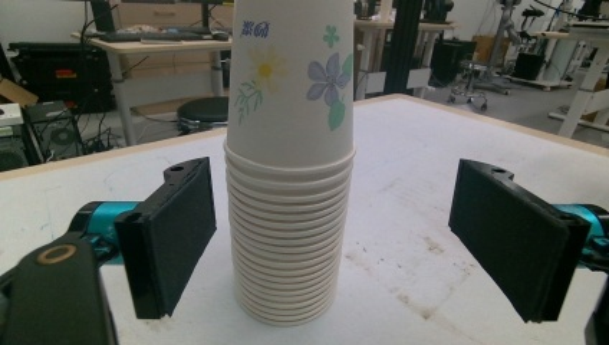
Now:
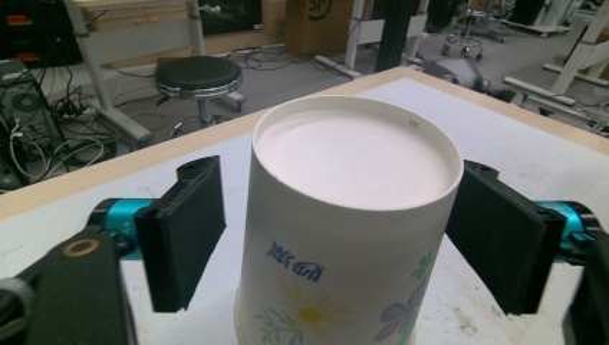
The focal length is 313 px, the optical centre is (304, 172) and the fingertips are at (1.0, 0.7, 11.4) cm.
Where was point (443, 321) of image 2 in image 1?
[413, 244]
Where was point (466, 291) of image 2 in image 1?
[437, 227]
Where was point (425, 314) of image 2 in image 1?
[398, 239]
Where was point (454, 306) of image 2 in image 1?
[424, 236]
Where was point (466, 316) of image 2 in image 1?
[434, 242]
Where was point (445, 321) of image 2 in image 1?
[416, 244]
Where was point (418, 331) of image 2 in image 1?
[390, 249]
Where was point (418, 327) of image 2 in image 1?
[390, 246]
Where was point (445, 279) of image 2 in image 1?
[420, 220]
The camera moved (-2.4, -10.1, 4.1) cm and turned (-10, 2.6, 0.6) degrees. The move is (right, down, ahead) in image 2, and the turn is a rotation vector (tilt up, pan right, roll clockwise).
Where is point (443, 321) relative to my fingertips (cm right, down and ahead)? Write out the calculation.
In image 1: (413, 244)
Lens distortion: small
With the camera's turn undone = (413, 244) rotated by (10, -2.6, -0.6) degrees = (395, 187)
Parallax in y = 187 - 321 = -134 px
Pixels from centre = 187 - 172 = 15 px
Depth = (focal length · move down - pixels from centre · move ahead) / parallax = (313 · (-10.1) - 15 · 4.1) / (-134) = (-3161.3 - 61.5) / (-134) = -3222.8 / (-134) = 24.1 cm
Right of the camera = (x - centre x) · depth / focal length = (443 - 304) · 24.1 / 313 = 10.7 cm
Down from the camera = (y - centre y) · depth / focal length = (321 - 172) · 24.1 / 313 = 11.5 cm
Offset = (right, down, depth) - fingertips = (10.7, 11.5, 24.1) - (1.0, 0.7, 11.4) = (9.7, 10.8, 12.7) cm
If I closed now, would that point be between the fingertips? no
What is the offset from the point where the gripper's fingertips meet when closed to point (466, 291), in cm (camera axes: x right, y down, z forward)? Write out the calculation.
In image 1: (437, 227)
Lens distortion: small
With the camera's turn undone = (437, 227) rotated by (10, -2.6, -0.6) degrees = (419, 170)
Parallax in y = 170 - 291 = -121 px
Pixels from centre = 170 - 172 = -2 px
Depth = (focal length · move down - pixels from centre · move ahead) / parallax = (313 · (-10.1) - (-2) · 4.1) / (-121) = (-3161.3 - (-8.2)) / (-121) = -3153.1 / (-121) = 26.1 cm
Right of the camera = (x - centre x) · depth / focal length = (466 - 304) · 26.1 / 313 = 13.5 cm
Down from the camera = (y - centre y) · depth / focal length = (291 - 172) · 26.1 / 313 = 9.9 cm
Offset = (right, down, depth) - fingertips = (13.5, 9.9, 26.1) - (1.0, 0.7, 11.4) = (12.5, 9.2, 14.7) cm
If I closed now, would that point be between the fingertips? no
